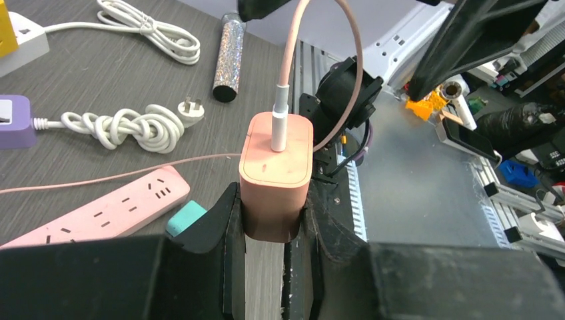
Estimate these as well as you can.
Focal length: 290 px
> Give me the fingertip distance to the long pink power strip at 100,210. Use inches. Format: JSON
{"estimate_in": 8.8}
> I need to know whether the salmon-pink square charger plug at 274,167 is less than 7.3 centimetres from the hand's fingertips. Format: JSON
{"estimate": true}
